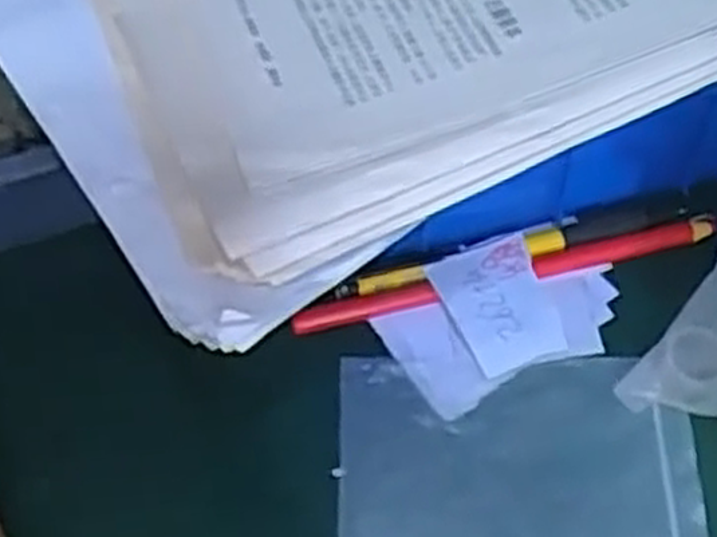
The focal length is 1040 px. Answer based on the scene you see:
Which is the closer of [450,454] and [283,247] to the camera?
[283,247]

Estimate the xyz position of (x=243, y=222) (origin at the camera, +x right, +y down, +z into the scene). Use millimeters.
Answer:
(-30, -12, 286)

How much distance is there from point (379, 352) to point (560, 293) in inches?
2.82

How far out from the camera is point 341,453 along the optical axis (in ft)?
1.178

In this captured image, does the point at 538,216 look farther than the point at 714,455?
Yes

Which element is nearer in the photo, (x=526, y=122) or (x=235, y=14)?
(x=526, y=122)

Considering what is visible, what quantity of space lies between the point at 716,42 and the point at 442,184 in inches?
3.57

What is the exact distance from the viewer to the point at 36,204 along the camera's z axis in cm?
38.5

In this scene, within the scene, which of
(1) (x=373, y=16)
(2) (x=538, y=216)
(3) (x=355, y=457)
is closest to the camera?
(1) (x=373, y=16)

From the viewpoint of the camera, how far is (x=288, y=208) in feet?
0.929

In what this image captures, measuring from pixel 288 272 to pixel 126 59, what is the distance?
0.351 ft

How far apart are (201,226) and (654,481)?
17.5cm

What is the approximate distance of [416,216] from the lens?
28.3cm

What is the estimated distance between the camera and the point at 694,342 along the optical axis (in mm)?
366

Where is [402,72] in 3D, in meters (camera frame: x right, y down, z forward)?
(0.013, -0.058, 0.309)

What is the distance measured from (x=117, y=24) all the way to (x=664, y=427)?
0.750ft

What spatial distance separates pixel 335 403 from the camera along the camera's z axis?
0.365 meters

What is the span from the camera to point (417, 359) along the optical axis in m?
0.378

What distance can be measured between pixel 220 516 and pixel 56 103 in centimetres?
13.7

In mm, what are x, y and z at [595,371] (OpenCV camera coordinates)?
(86, 38, 370)

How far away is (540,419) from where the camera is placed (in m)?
0.363

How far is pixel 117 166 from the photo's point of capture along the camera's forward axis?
316 millimetres

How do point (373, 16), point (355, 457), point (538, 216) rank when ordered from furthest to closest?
point (538, 216)
point (355, 457)
point (373, 16)
